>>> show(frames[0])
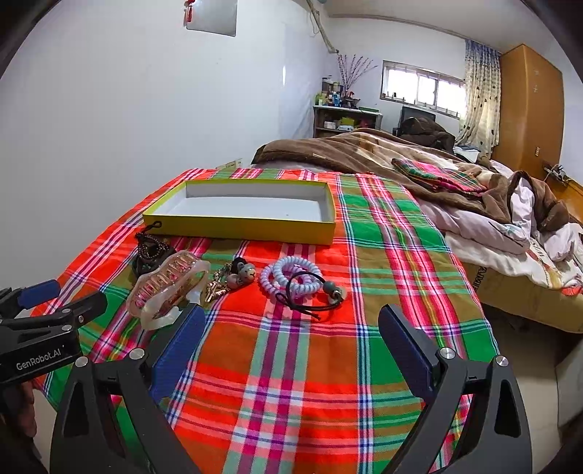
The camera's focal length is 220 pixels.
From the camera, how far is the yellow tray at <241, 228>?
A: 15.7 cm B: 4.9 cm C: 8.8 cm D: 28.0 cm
D: 28.0 cm
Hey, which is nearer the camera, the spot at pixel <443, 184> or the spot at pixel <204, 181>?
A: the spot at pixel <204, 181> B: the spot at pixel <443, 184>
A: the spot at pixel <204, 181>
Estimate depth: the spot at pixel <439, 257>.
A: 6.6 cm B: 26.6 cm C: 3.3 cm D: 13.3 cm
B: 26.6 cm
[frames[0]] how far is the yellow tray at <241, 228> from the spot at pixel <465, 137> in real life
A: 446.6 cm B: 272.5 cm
B: 272.5 cm
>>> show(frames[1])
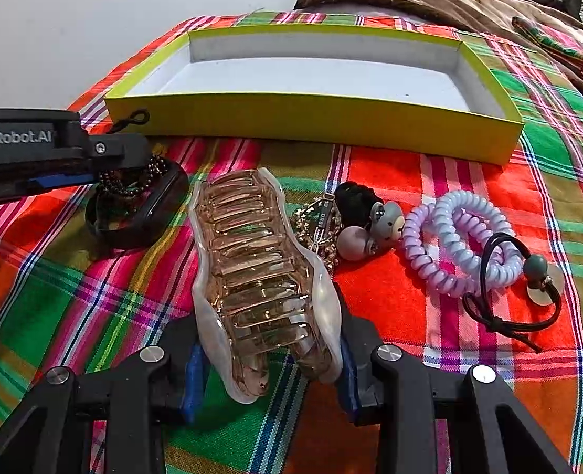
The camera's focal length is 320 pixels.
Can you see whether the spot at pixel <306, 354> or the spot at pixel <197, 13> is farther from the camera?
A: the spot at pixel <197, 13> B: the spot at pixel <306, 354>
A: the spot at pixel <197, 13>
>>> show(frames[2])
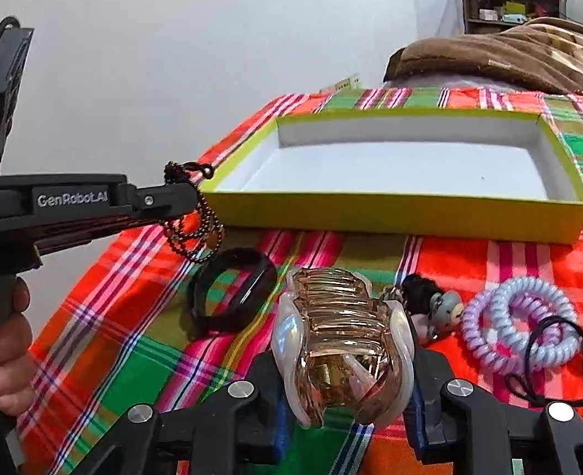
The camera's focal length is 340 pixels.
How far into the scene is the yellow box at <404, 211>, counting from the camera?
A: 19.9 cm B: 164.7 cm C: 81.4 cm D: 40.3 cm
A: 19.9 cm
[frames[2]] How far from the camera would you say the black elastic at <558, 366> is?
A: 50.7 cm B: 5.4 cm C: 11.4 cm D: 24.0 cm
C: 11.4 cm
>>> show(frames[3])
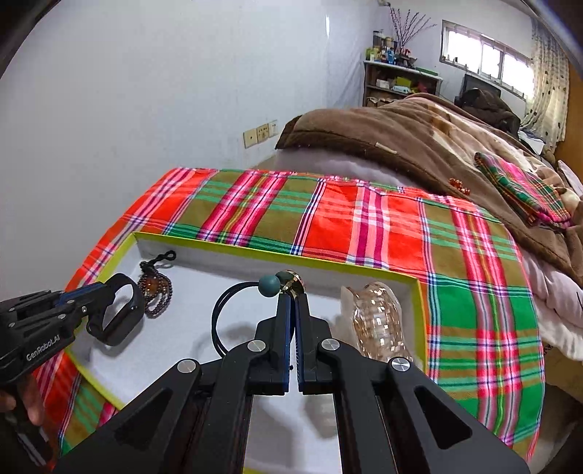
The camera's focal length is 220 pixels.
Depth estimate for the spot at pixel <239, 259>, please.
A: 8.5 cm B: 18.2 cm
B: 18.2 cm
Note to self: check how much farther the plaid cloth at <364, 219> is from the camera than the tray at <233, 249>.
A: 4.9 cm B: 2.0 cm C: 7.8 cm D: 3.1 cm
A: 4.9 cm
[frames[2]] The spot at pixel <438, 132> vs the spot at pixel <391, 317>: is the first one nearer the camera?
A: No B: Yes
A: No
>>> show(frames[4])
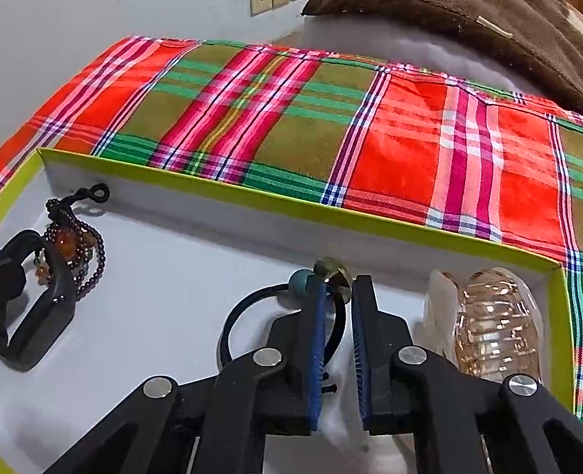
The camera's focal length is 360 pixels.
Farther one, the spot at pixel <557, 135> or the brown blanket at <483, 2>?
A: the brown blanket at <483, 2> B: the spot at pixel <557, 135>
A: the brown blanket at <483, 2>
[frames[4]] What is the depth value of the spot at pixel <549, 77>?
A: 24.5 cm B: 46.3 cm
A: 24.5 cm
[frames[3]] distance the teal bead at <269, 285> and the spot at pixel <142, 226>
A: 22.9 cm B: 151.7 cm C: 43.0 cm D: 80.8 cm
A: 22.9 cm
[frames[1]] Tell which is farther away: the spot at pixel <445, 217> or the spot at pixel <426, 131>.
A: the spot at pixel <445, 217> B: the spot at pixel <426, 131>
B: the spot at pixel <426, 131>
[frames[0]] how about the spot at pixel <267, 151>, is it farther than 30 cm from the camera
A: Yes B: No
A: Yes
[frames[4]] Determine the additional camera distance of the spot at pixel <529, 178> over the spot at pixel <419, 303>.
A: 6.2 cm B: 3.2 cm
B: 3.2 cm
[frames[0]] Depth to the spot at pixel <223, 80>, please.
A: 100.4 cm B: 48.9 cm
A: 100.4 cm
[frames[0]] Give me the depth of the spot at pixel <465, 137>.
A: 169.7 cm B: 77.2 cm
A: 169.7 cm
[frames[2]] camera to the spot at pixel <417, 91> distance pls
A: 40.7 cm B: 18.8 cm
A: 40.7 cm
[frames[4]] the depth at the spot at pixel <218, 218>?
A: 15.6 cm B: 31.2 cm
A: 15.6 cm
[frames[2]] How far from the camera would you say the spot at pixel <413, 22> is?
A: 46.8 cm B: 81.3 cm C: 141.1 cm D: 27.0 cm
C: 141.1 cm
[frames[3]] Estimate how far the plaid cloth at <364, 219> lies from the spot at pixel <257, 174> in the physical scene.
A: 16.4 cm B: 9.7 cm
A: 16.4 cm
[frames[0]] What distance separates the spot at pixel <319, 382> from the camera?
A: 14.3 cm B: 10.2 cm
A: 14.3 cm
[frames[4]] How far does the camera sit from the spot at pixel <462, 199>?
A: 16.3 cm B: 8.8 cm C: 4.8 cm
A: 16.3 cm
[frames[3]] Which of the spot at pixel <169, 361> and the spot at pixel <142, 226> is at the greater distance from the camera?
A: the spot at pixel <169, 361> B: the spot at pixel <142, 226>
B: the spot at pixel <142, 226>
